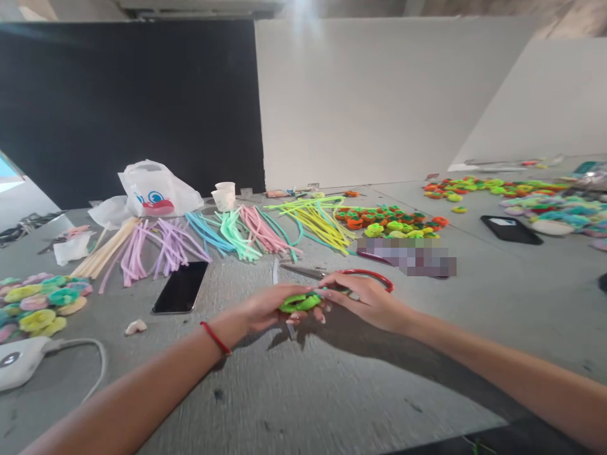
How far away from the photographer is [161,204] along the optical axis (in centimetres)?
58.0

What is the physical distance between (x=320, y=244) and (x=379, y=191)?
514 millimetres

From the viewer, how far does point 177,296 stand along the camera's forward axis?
1.056 ft

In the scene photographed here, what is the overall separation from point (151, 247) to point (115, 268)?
104 millimetres

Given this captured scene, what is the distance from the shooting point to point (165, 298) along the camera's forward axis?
318 millimetres

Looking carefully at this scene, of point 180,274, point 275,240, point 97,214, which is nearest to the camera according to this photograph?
point 180,274

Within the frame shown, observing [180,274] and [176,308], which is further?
[180,274]

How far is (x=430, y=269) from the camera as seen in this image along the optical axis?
45.7 cm

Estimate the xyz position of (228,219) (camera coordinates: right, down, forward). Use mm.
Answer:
(-228, -31, 570)

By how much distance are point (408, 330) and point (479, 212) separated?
26.33 inches

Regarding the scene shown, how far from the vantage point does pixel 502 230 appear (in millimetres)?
632

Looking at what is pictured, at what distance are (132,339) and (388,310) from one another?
0.374 meters

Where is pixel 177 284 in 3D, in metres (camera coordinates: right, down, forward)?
(-0.246, 0.147, 0.348)

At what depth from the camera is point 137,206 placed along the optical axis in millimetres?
612

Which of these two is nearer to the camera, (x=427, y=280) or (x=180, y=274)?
(x=180, y=274)

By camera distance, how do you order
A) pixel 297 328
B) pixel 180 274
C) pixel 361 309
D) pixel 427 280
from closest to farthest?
pixel 361 309 < pixel 297 328 < pixel 180 274 < pixel 427 280

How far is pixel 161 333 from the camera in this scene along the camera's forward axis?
271 millimetres

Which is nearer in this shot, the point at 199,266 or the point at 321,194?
the point at 199,266

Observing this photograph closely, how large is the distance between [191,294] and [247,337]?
0.141 m

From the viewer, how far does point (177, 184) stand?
60.1cm

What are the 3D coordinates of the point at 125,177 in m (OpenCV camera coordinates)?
(-0.530, -0.202, 0.506)

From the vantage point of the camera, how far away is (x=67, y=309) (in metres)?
0.273

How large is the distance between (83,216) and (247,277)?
0.719m
